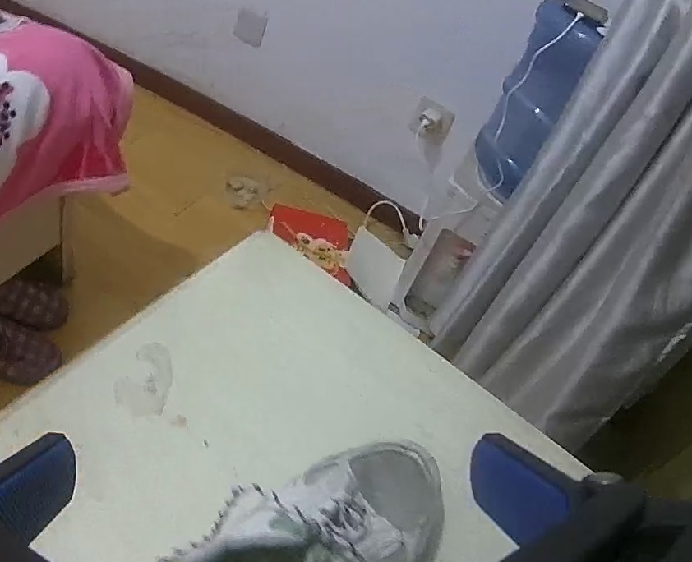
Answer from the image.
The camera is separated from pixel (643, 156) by 83.3 cm.
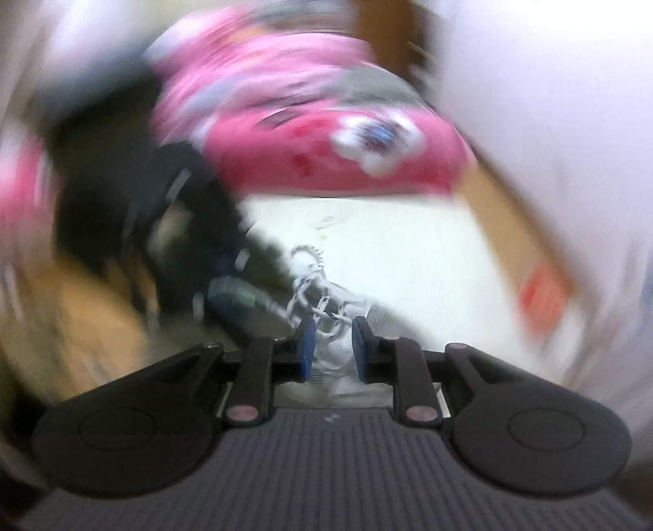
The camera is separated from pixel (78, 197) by 12.3 cm.
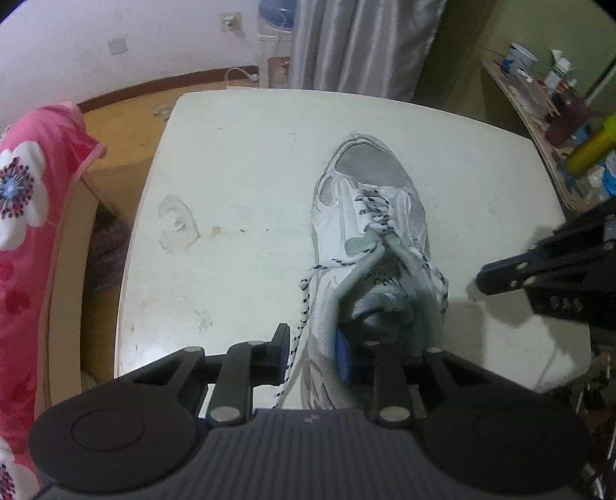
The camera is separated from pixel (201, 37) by 86.0 cm.
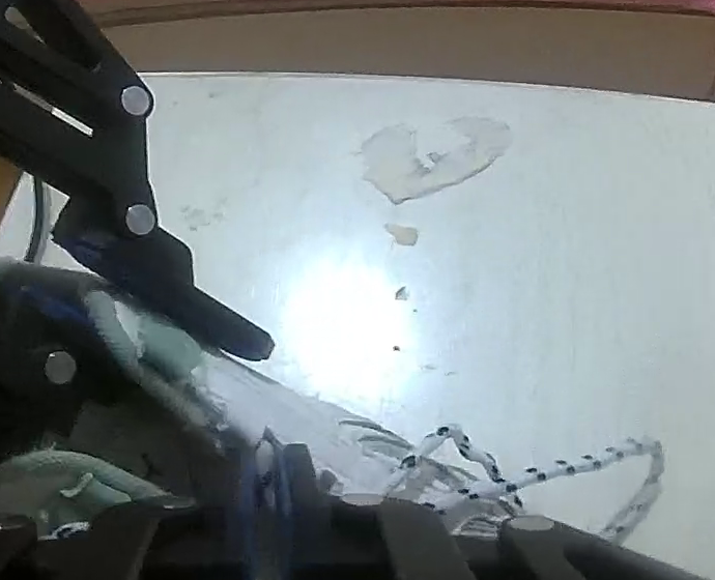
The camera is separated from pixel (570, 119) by 32.8 cm.
